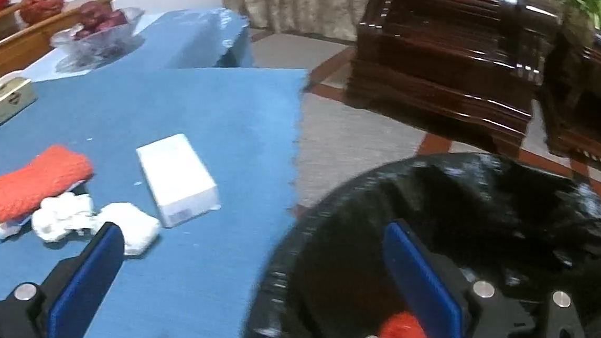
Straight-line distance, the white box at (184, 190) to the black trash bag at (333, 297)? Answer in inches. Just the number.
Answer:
6.6
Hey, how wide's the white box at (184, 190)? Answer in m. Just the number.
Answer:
0.058
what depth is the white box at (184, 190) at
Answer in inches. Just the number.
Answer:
11.6
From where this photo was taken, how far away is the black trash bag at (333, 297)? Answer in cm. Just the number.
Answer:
24.9
